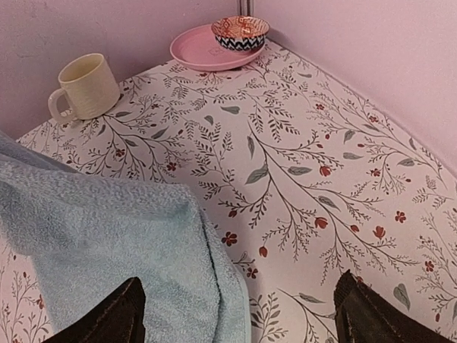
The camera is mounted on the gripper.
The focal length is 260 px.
Q: Can you tell how far the towel at column 195, row 304 is from the camera? I need it in centimeters. Just the number.
A: 22.9
Q: Does reaching the towel at column 195, row 304 mean moving the hand left or right?
A: left
Q: Should the arm shift up or down, in the image from its camera, to be aimed at the towel at column 195, row 304?
A: down
